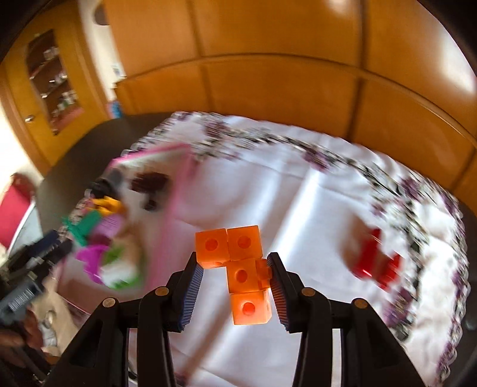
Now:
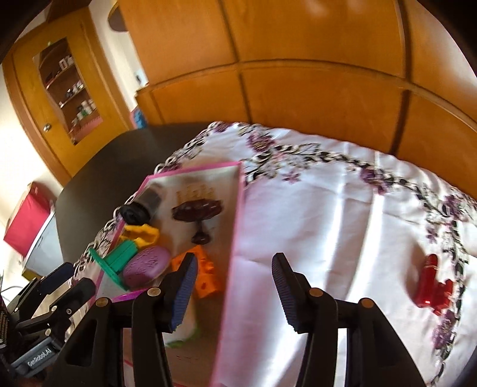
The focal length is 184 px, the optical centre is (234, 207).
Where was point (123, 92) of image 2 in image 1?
[103, 84]
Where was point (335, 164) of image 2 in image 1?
[278, 145]
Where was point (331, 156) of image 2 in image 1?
[276, 139]
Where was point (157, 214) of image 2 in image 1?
[119, 189]
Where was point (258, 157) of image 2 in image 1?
[209, 140]
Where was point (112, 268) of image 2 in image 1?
[80, 232]
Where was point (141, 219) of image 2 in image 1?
[106, 193]
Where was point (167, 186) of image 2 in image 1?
[128, 166]
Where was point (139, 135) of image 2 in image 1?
[115, 124]
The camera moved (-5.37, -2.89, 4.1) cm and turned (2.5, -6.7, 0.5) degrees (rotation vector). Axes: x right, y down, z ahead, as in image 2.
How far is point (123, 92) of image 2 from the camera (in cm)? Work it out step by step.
Match in image 1: (103, 84)
Lens distortion: too large to triangulate
Depth ≈ 133.2 cm
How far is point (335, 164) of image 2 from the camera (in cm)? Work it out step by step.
Match in image 1: (278, 145)
Lens distortion: too large to triangulate
Depth ≈ 27.6 cm
